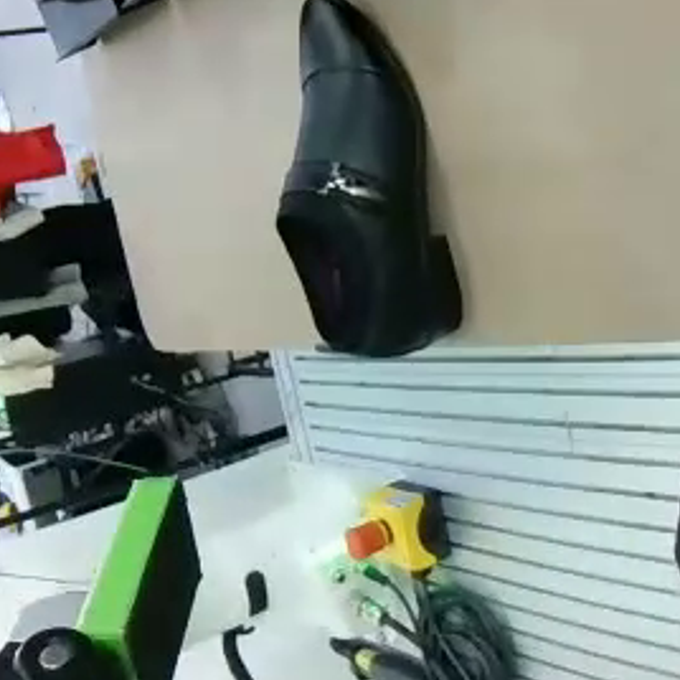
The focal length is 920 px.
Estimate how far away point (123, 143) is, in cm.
110.0
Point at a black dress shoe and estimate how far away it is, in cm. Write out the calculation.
Position in the image: (374, 265)
Edges: (284, 189), (423, 160)
Apparent span = sqrt((423 - 284)**2 + (189 - 160)**2) = 142 px
Physical span ~ 10.1 cm
Depth = focal length * physical span / apparent span = 920 * 10.1 / 142 = 65.4 cm
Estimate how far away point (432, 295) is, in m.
0.644
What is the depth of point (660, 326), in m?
0.526
